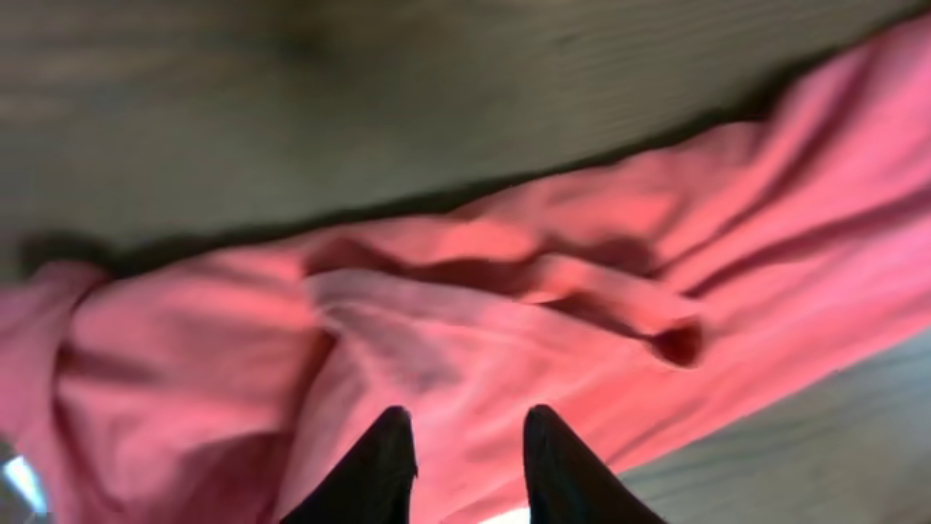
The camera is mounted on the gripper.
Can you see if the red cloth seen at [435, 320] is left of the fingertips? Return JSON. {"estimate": true}
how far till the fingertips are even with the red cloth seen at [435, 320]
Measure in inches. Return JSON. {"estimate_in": 4.1}
